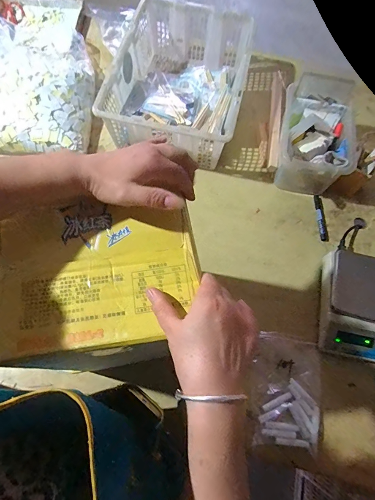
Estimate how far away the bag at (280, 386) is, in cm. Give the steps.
Edges: (284, 336), (276, 446)
Real size ≈ 24.3 cm
Size in the image = √((284 - 276)² + (446 - 336)²) = 110 px
Focal length ≈ 300 px
Depth = focal length × real size / size in the image = 300 × 24.3 / 110 = 66.3 cm
